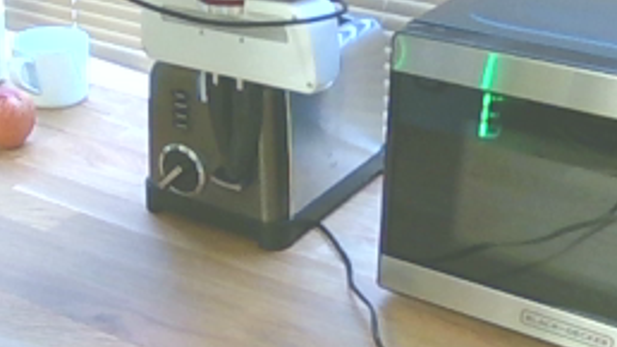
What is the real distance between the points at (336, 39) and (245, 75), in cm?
9.0
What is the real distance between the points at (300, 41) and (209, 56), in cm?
10.2
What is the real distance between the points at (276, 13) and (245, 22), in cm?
4.0
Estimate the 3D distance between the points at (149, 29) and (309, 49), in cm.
18.2
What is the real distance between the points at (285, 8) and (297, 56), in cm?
4.0
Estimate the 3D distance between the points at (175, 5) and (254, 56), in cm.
9.5
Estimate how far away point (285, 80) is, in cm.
78.2
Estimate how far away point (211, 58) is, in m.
0.824
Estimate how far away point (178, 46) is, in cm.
84.3
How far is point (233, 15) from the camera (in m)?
0.795
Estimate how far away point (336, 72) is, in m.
0.773
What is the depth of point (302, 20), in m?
0.742
